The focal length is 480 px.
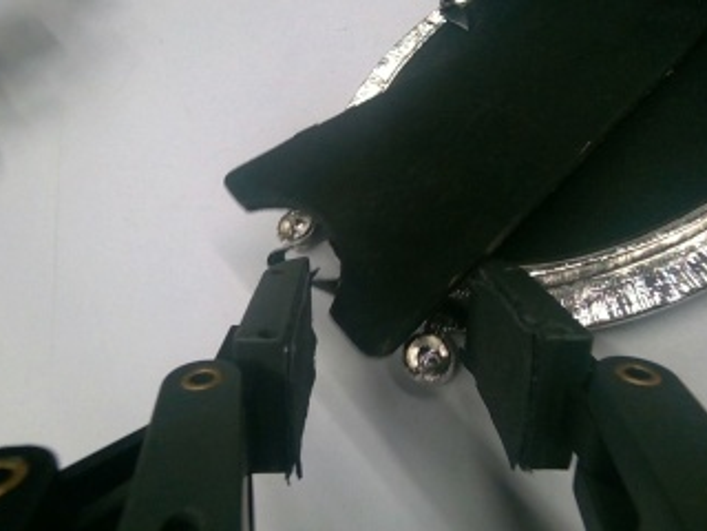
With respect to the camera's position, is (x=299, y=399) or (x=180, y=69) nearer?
(x=299, y=399)

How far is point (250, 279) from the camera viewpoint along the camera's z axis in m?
0.147

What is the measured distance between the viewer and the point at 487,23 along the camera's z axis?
5.90 inches

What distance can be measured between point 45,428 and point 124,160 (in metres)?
0.106

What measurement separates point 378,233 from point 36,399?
12.3 cm

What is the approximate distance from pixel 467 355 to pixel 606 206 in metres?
0.041

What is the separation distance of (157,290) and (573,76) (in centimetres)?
13.9

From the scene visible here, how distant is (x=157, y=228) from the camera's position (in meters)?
0.170

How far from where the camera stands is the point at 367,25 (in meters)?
0.189

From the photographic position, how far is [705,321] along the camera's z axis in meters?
0.105

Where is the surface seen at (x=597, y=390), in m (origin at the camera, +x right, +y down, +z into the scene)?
(0.033, 0.017, 0.066)

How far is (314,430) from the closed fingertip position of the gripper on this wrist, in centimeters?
3.7

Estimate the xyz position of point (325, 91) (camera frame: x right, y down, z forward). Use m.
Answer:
(-0.010, -0.065, 0.178)

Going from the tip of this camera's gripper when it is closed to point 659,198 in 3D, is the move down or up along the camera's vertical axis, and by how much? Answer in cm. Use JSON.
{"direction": "up", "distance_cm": 2.2}

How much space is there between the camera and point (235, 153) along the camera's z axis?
177mm

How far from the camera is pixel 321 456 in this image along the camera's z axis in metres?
0.114

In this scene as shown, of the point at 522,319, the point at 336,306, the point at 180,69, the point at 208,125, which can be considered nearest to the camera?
the point at 522,319

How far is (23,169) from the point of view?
8.48 inches

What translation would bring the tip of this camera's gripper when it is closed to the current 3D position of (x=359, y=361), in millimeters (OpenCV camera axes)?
(-7, 16, 11)

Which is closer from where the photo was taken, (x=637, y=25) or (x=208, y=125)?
(x=637, y=25)

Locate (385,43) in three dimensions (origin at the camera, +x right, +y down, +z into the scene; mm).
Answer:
(12, -84, 181)

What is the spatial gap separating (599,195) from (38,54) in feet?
0.989

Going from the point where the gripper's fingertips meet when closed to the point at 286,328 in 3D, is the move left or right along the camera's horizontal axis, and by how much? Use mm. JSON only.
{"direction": "left", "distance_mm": 18}

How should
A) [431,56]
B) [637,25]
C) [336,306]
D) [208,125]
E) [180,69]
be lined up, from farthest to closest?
[180,69] → [208,125] → [431,56] → [637,25] → [336,306]

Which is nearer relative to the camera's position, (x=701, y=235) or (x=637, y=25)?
(x=701, y=235)

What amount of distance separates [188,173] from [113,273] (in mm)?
45

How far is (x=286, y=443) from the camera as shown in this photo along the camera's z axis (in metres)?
0.072
